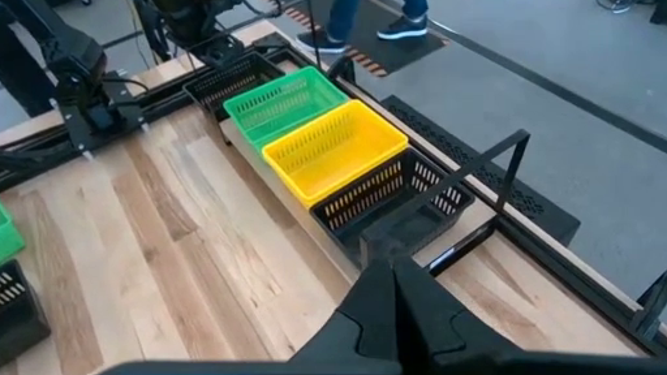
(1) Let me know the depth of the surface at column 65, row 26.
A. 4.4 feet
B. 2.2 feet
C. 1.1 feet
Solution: B
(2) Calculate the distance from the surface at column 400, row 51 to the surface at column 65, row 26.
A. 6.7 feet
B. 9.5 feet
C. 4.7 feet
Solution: A
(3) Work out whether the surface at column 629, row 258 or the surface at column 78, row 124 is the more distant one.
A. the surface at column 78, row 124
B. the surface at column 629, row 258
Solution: B
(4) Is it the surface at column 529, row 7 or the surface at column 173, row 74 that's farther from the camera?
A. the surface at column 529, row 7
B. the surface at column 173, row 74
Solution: A
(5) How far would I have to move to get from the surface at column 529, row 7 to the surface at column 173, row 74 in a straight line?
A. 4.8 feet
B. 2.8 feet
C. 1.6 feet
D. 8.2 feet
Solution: D
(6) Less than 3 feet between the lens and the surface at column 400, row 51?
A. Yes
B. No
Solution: B
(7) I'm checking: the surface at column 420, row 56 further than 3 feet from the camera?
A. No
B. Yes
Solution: B
